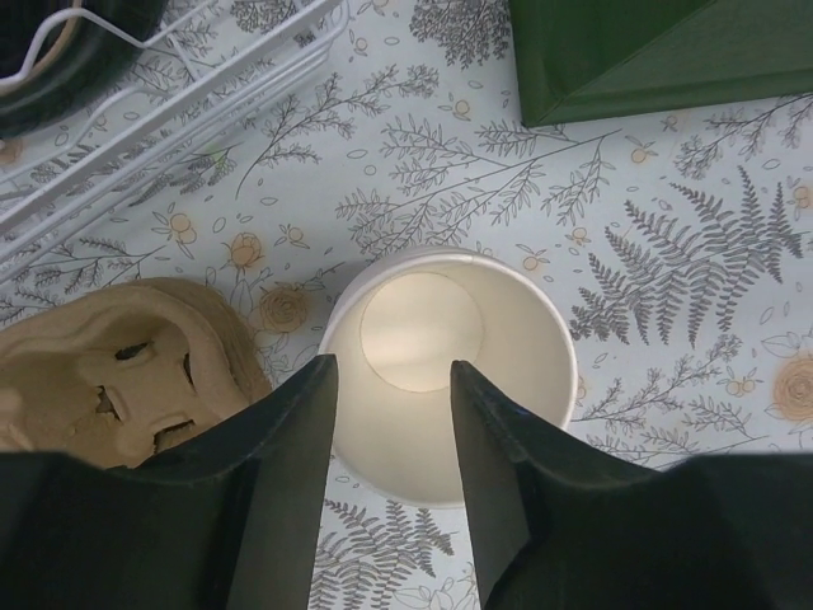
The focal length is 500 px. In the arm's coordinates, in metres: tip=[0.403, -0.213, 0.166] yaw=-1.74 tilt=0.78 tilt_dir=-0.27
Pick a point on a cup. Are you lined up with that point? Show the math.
Cup: pixel (427, 308)
Going straight down, the gripper lands at: (378, 336)
Error right in the image ≈ 0.020 m
Error up in the image ≈ 0.013 m
Image right, in the arm's axes = (cos(yaw), sin(yaw)) = (cos(-1.74), sin(-1.74)) = (-0.168, -0.986)
Image up, in the arm's axes = (-sin(yaw), cos(yaw)) = (0.986, -0.168)
Move = error right × image right + error up × image up = 0.020 × (-0.168, -0.986) + 0.013 × (0.986, -0.168) = (0.009, -0.022) m
Goal = tip + move = (0.403, -0.213) + (0.009, -0.022) = (0.412, -0.235) m
Length of the move = √(0.009² + (-0.022)²) = 0.024 m
Lined up (within 0.02 m)? 0.024 ≥ 0.02, so no
